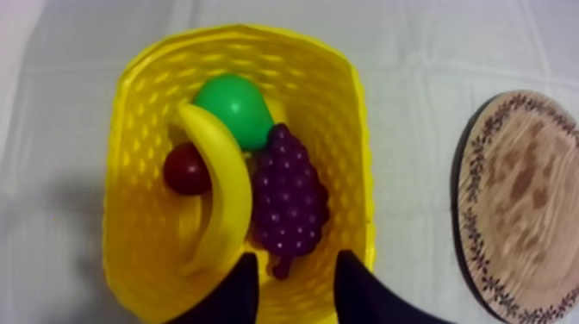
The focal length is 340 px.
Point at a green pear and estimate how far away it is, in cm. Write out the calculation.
Position in the image: (233, 108)
Edges: (209, 80), (267, 134)
Size in the image = √((267 − 209)² + (134 − 80)²) = 79 px
Physical size ≈ 6.8 cm
Distance from the camera = focal length × physical size ÷ size in the image = 340 × 6.8 ÷ 79 = 29.3 cm
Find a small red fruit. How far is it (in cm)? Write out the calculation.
Position in the image: (185, 169)
Edges: (176, 146), (192, 195)
Size in the image = √((192 − 176)² + (195 − 146)²) = 52 px
Physical size ≈ 4.4 cm
Distance from the camera = focal length × physical size ÷ size in the image = 340 × 4.4 ÷ 52 = 28.8 cm
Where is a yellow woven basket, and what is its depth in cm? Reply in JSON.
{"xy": [130, 172], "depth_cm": 23.6}
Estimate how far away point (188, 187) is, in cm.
27.5
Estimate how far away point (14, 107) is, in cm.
31.6
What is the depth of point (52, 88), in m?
0.322
